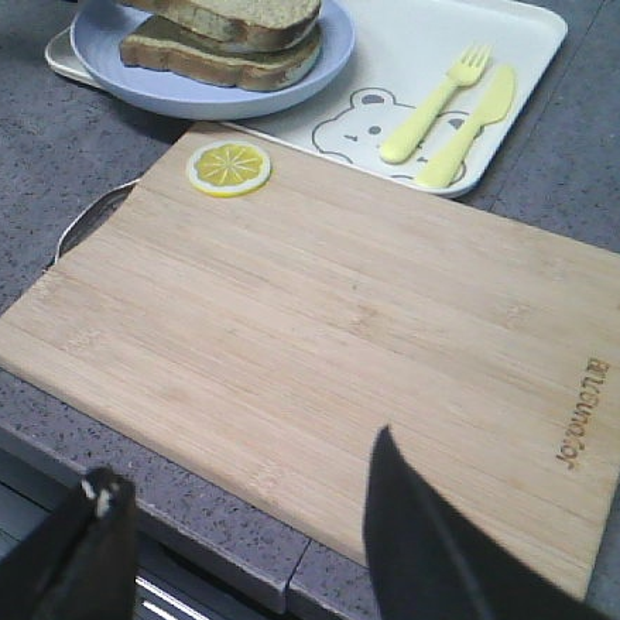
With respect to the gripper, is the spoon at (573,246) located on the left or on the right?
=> I can't answer that: there isn't a spoon in the photo.
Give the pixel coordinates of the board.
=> (350,325)
